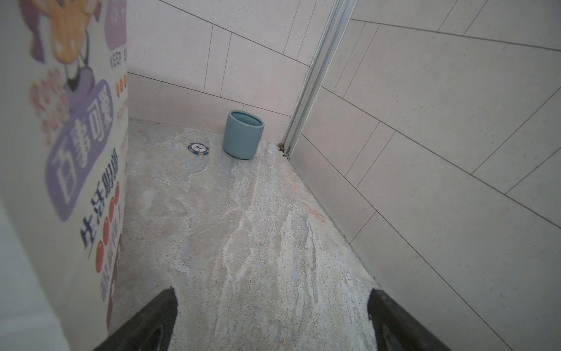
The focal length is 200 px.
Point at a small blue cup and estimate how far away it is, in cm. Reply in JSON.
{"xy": [242, 135], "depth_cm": 38.7}
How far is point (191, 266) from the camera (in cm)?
21.2
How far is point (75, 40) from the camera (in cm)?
7.4
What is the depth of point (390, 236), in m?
0.343
